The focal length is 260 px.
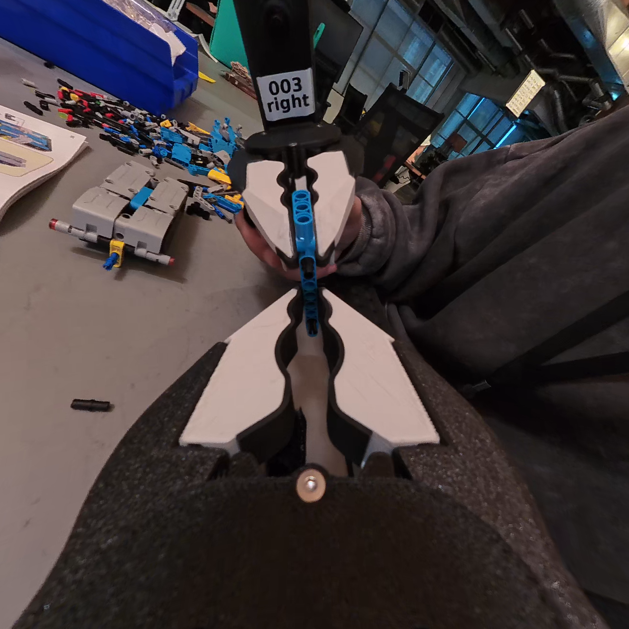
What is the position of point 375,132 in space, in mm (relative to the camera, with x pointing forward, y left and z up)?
(1351, -315, 930)

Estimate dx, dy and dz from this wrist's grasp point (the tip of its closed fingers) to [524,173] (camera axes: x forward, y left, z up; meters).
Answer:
(0.130, -0.224, 0.136)

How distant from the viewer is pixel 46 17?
1.118 ft

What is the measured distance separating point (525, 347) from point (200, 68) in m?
1.181

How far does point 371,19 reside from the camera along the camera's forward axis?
4.617m

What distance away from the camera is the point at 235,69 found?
3.430ft

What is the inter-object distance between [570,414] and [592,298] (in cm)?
9.6

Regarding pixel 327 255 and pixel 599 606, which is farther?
pixel 599 606

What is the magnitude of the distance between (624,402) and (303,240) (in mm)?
253

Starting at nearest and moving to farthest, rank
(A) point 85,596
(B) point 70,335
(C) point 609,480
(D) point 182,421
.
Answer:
(A) point 85,596 < (D) point 182,421 < (B) point 70,335 < (C) point 609,480

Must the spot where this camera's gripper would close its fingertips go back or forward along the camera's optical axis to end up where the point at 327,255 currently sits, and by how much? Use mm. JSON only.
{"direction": "back", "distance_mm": 33}

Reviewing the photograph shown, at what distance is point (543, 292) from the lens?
0.244 meters

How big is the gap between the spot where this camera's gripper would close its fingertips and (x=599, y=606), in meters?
0.275

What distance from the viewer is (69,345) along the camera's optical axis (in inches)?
6.33

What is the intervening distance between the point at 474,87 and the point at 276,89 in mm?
7006

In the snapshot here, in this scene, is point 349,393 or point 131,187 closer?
point 349,393

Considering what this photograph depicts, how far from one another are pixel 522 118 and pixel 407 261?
259.28 inches

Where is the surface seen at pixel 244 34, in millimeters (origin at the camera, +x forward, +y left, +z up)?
(161, 42, 171)

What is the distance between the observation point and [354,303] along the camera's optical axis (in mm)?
325

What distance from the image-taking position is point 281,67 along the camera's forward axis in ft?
0.583

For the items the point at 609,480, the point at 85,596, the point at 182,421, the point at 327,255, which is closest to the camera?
the point at 85,596

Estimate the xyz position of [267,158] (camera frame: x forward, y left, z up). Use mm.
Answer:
(186, 33, 110)

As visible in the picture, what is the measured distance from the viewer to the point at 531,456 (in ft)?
0.754

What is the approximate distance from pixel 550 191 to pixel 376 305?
20.9 cm

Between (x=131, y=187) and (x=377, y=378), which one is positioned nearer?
(x=377, y=378)

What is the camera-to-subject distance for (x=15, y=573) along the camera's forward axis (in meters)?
0.101

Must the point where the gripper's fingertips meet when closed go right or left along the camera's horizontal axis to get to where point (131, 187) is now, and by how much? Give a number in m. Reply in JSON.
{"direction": "left", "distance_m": 0.159}
